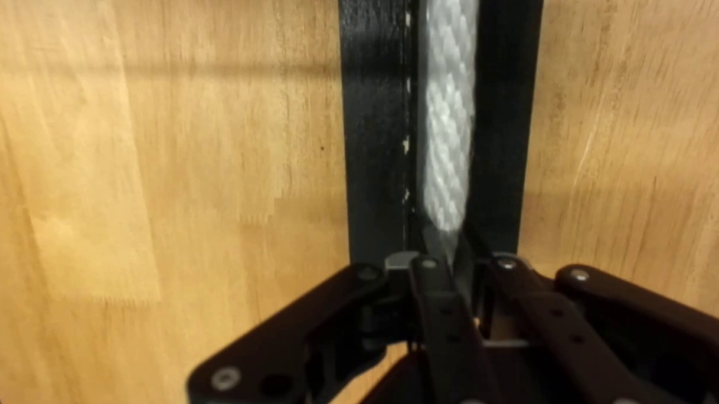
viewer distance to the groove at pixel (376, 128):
16 centimeters
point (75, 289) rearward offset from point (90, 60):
5 centimeters
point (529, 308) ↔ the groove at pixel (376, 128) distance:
9 centimeters
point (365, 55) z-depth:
15 centimeters
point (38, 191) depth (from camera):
26 centimeters
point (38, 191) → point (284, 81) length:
17 centimeters
